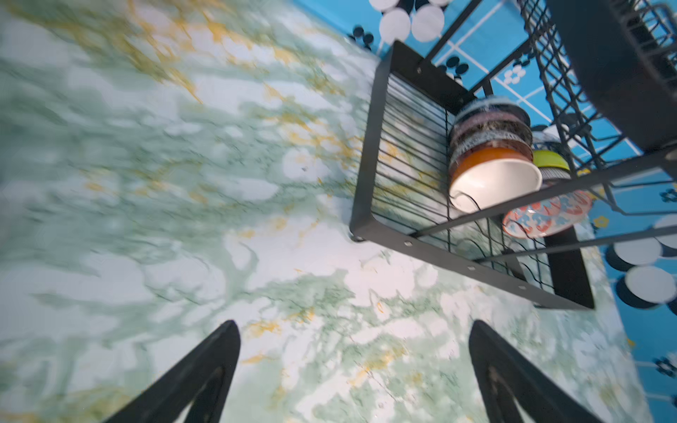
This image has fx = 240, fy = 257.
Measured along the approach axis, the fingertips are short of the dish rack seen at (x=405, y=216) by 0.234 m.
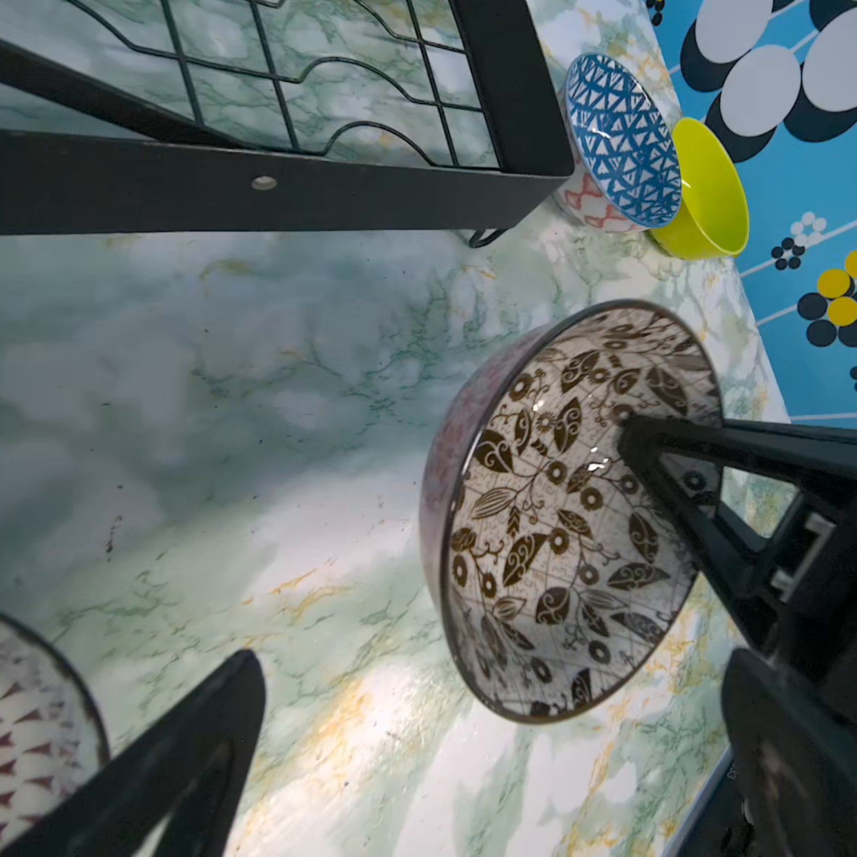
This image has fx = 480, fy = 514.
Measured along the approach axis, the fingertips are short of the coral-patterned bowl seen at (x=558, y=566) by 0.079 m.
